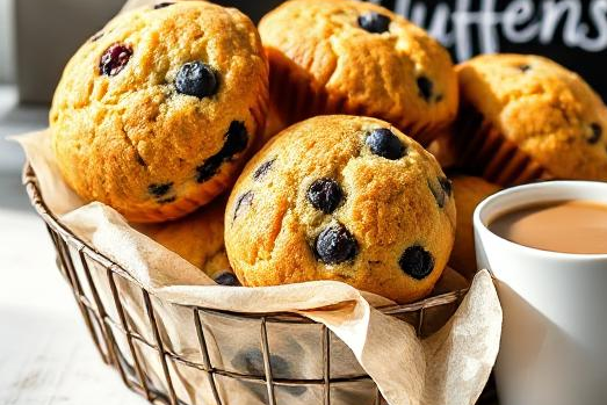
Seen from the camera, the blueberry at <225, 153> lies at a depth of 61.8 cm.
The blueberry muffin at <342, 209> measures 7.7 cm across.
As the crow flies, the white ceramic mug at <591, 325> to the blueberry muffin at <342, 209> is 9.3 cm.
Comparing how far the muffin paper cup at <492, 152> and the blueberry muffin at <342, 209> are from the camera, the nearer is the blueberry muffin.
